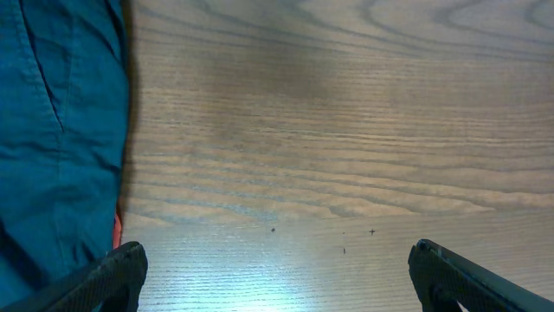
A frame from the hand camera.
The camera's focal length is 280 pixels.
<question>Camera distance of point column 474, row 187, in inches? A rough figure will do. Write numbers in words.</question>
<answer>Thirteen inches</answer>
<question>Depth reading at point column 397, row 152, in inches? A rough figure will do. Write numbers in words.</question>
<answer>Thirteen inches</answer>
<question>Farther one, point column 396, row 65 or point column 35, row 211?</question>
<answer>Point column 396, row 65</answer>
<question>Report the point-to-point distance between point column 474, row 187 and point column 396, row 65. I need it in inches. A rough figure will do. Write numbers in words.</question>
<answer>Seven inches</answer>
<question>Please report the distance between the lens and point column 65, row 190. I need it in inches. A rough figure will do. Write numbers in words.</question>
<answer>Nine inches</answer>
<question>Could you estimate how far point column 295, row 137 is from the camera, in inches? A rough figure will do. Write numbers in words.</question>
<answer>Twelve inches</answer>
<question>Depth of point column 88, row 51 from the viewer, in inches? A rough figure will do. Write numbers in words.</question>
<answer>Ten inches</answer>
